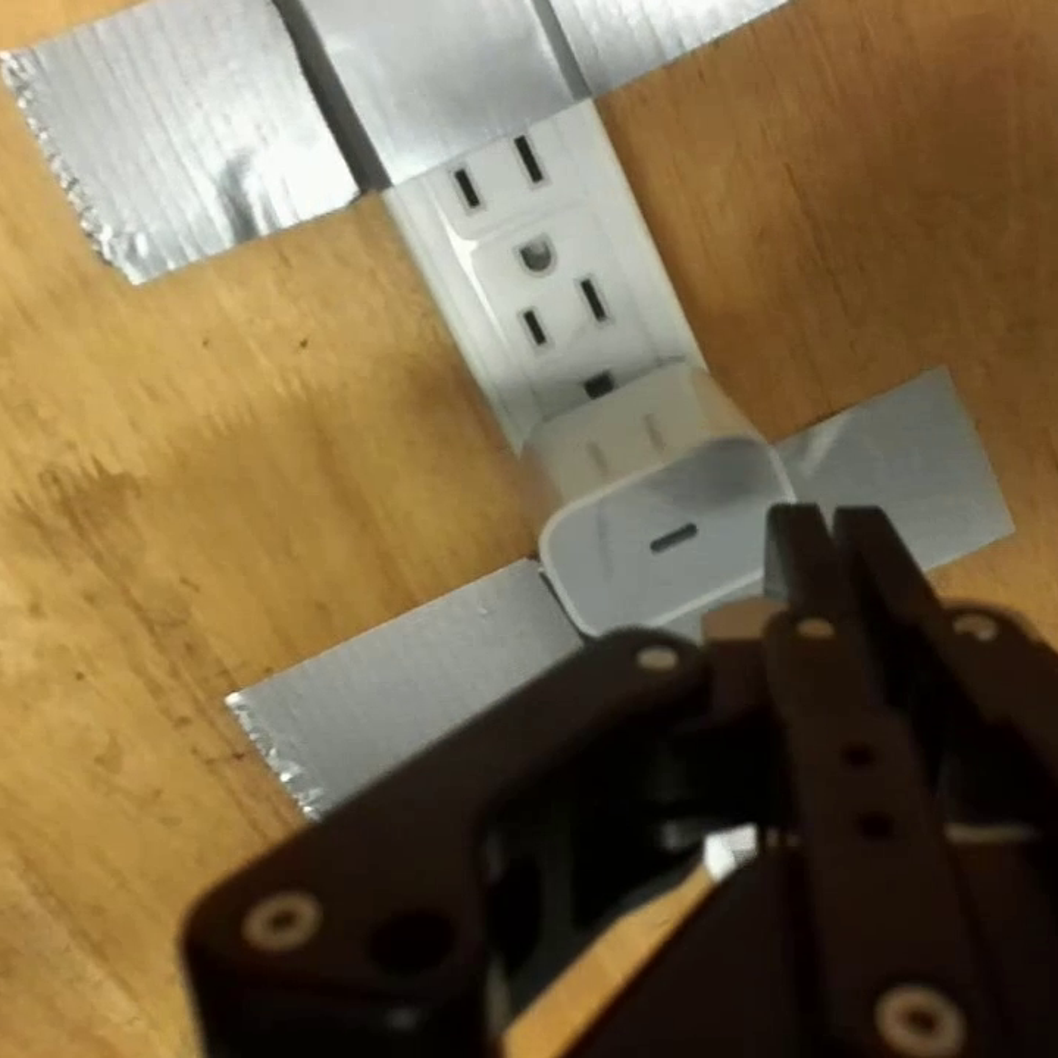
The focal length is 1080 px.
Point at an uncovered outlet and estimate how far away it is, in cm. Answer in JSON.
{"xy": [522, 222], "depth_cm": 20.4}
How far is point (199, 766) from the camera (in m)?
0.26
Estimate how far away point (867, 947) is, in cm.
7.4
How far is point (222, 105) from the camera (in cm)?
21.7
